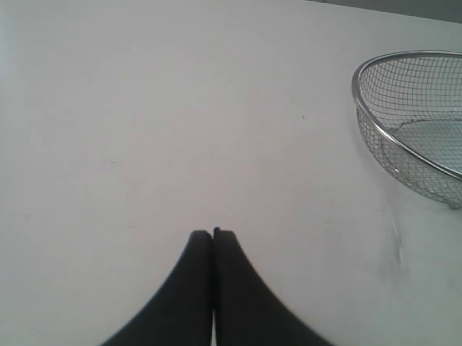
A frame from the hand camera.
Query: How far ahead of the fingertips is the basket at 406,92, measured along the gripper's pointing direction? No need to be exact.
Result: 35 centimetres
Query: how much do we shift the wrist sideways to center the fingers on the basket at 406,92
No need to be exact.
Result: 23 centimetres right
